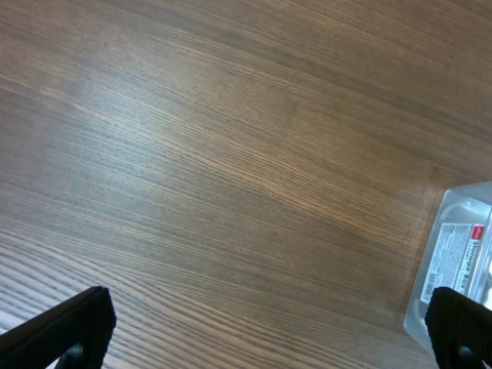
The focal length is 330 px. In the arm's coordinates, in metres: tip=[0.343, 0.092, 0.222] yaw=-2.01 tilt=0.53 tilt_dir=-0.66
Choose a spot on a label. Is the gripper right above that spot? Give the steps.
Label: pixel (460, 236)
Going straight down, the gripper lands at: (241, 234)
Gap right in the image ≈ 0.195 m
Gap up in the image ≈ 0.003 m
Image right, in the arm's axes = (cos(yaw), sin(yaw)) = (cos(-2.01), sin(-2.01)) = (-0.425, -0.905)
Image up, in the arm's axes = (-sin(yaw), cos(yaw)) = (0.905, -0.425)
Move = gap right * image right + gap up * image up = 0.195 * (-0.425, -0.905) + 0.003 * (0.905, -0.425) = (-0.080, -0.178) m
Goal = tip + move = (0.343, 0.092) + (-0.080, -0.178) = (0.263, -0.086) m
Length of the move = sqrt((-0.080)^2 + (-0.178)^2) = 0.195 m
Lined up (within 0.02 m)? 0.195 >= 0.02, so no
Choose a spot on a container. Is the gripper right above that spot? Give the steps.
Container: pixel (485, 209)
Going straight down, the gripper lands at: (241, 234)
Gap right in the image ≈ 0.202 m
Gap up in the image ≈ 0.027 m
Image right, in the arm's axes = (cos(yaw), sin(yaw)) = (cos(-2.01), sin(-2.01)) = (-0.425, -0.905)
Image up, in the arm's axes = (-sin(yaw), cos(yaw)) = (0.905, -0.425)
Move = gap right * image right + gap up * image up = 0.202 * (-0.425, -0.905) + 0.027 * (0.905, -0.425) = (-0.061, -0.194) m
Goal = tip + move = (0.343, 0.092) + (-0.061, -0.194) = (0.282, -0.102) m
Length of the move = sqrt((-0.061)^2 + (-0.194)^2) = 0.203 m
Lined up (within 0.02 m)? 0.203 >= 0.02, so no
